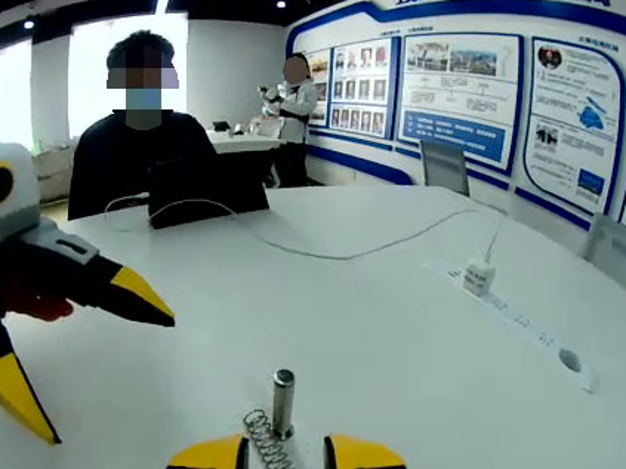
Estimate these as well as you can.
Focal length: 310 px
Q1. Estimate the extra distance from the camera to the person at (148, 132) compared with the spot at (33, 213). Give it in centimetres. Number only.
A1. 49.1

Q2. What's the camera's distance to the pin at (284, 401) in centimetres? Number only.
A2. 15.3

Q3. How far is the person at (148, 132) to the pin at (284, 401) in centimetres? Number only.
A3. 69.6

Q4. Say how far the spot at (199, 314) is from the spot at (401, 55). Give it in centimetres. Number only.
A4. 300.0

